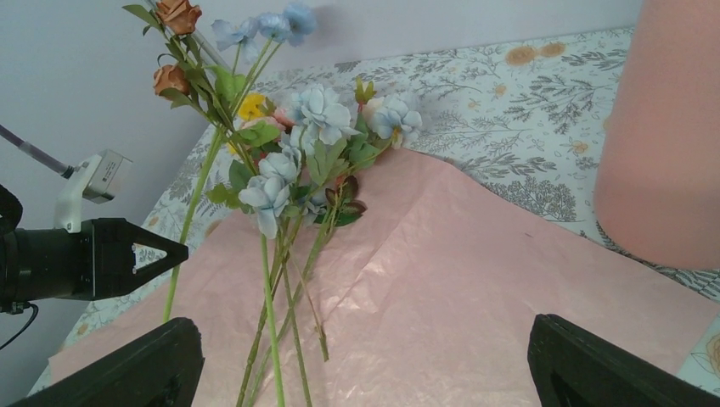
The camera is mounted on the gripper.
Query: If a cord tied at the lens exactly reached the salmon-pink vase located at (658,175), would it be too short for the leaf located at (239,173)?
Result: yes
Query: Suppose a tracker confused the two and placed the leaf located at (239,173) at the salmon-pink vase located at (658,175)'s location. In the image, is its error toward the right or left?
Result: right
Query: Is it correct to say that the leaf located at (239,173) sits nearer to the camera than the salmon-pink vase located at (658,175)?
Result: no
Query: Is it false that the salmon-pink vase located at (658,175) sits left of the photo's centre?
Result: yes
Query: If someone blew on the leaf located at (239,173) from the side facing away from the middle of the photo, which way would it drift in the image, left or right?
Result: right
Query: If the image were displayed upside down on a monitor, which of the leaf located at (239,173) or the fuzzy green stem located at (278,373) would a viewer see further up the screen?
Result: the fuzzy green stem
